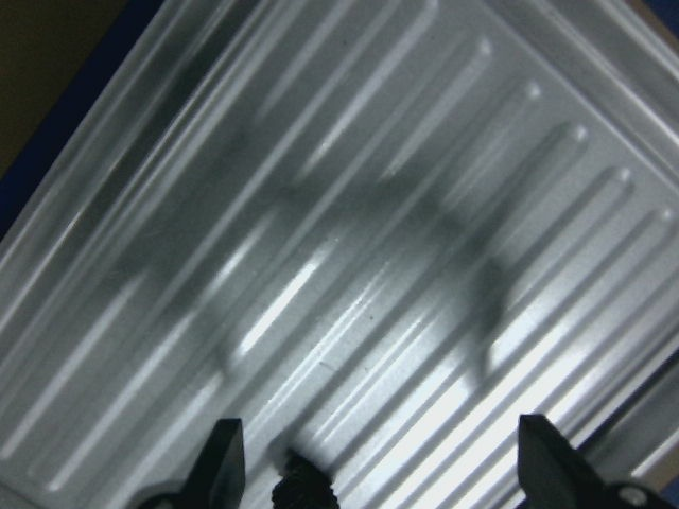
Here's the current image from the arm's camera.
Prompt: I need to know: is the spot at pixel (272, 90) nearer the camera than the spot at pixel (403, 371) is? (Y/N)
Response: Y.

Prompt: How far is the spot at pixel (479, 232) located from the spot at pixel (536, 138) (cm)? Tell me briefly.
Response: Around 3.3 cm.

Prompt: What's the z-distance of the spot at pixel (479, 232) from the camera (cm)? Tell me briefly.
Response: Roughly 15.3 cm.

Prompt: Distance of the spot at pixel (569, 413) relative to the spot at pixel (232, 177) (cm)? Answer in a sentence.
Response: The distance is about 13.7 cm.

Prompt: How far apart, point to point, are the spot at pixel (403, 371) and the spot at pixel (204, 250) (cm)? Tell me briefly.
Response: Roughly 7.6 cm.

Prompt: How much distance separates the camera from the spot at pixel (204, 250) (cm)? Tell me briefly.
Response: About 15.3 cm.

